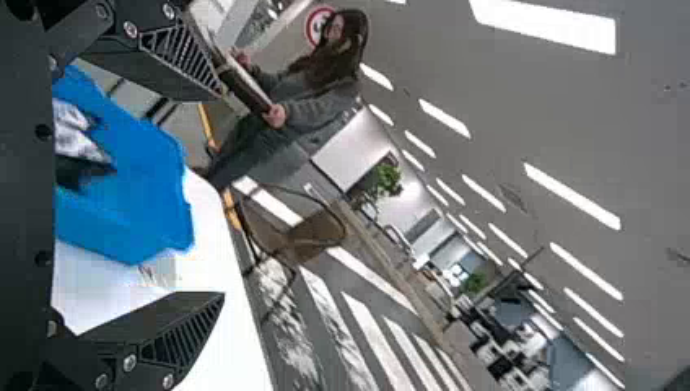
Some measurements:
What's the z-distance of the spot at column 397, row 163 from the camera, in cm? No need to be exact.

around 705 centimetres

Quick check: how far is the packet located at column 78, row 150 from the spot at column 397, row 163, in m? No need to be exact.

around 6.77 metres

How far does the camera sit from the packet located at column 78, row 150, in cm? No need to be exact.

around 43 centimetres

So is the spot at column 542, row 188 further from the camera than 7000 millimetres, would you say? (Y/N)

N

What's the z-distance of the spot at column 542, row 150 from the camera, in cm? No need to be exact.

around 382 centimetres

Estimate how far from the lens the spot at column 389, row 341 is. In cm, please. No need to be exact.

around 391 centimetres

